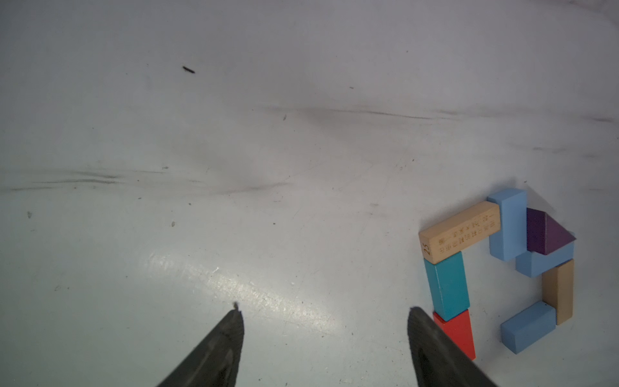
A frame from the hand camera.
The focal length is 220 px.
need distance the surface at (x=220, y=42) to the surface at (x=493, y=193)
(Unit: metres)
approx. 0.256 m
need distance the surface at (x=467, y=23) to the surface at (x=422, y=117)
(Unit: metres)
approx. 0.075 m
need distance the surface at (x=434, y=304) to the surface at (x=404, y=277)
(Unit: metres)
approx. 0.047 m
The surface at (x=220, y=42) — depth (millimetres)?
approx. 132 mm
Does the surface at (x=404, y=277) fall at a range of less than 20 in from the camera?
yes
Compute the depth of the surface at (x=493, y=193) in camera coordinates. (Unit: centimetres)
approx. 20.8 cm
